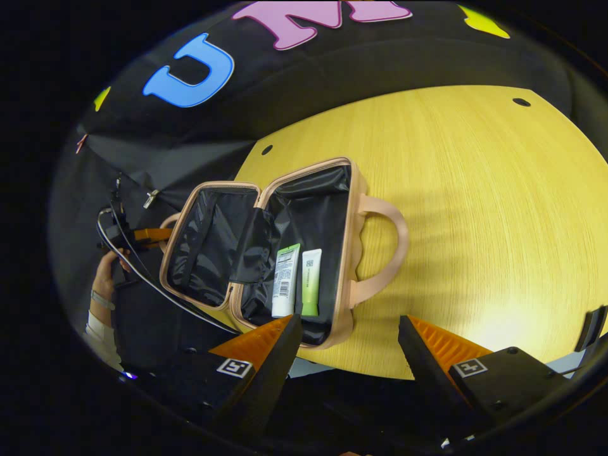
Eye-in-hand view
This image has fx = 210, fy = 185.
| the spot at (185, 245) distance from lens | 47.1 cm |
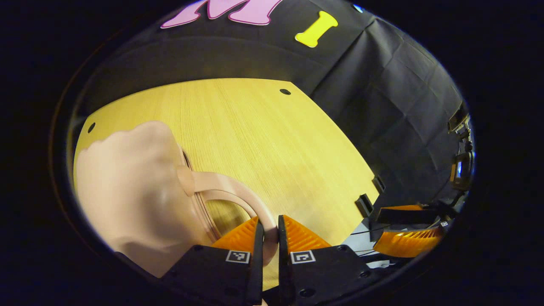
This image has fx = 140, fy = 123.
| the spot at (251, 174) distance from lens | 23.0 cm |
